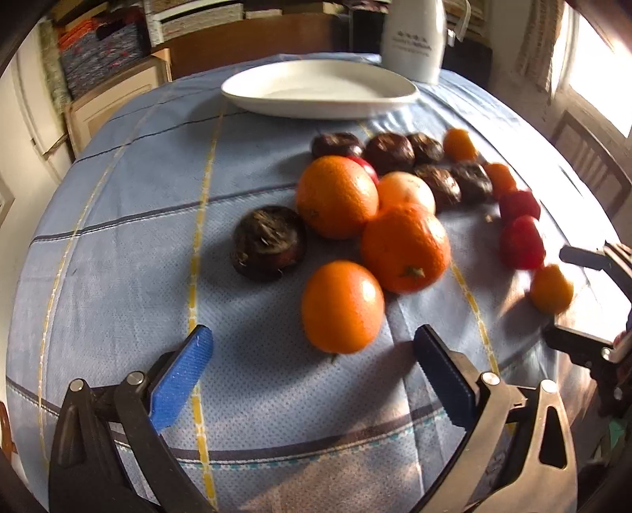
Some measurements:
**Question:** Where along the depth axis is the point at (432,326), counting from the camera?
**Answer:** ~11.6 cm

**Question:** i need the depth for the blue tablecloth located at (119,245)
Not visible? Then just say "n/a".
**Answer:** ~14.7 cm

**Question:** Is the dark round fruit located at (269,243) nearer than 5 cm to the camera or not? Not visible? Then just say "n/a".
**Answer:** no

**Question:** Is there a white oval plate in this image?
**Answer:** yes

